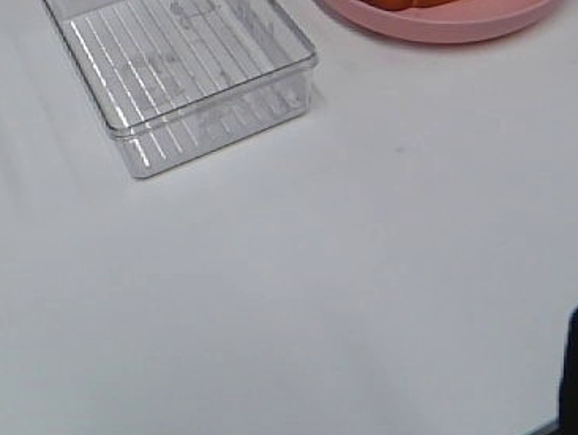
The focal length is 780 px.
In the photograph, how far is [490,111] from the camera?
491 mm

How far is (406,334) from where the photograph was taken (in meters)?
0.401

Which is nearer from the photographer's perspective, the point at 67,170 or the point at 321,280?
the point at 321,280

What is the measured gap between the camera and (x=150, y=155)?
1.524ft

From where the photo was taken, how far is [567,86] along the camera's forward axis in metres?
0.502

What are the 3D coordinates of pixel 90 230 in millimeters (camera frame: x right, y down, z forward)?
(-114, 7, 447)

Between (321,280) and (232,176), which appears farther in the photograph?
(232,176)

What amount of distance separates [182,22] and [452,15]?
192 millimetres

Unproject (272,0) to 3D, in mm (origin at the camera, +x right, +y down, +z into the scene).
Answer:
(-11, -139, 494)

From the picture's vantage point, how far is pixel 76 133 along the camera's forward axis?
0.493 meters

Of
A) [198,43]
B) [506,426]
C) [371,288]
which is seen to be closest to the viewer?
[506,426]

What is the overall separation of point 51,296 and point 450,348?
211 millimetres

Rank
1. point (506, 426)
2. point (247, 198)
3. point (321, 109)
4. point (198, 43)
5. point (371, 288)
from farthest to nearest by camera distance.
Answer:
1. point (198, 43)
2. point (321, 109)
3. point (247, 198)
4. point (371, 288)
5. point (506, 426)

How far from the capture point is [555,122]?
484mm

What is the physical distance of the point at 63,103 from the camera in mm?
510

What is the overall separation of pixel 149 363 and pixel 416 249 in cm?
15.5

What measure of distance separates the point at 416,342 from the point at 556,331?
0.070 meters

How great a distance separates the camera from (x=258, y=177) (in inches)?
18.35

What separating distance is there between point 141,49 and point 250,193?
0.155 m

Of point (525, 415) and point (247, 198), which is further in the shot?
point (247, 198)

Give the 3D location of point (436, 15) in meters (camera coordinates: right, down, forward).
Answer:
(0.104, -0.142, 0.543)

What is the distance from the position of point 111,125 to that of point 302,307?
15.0 cm

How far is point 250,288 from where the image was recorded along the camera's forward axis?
1.377ft
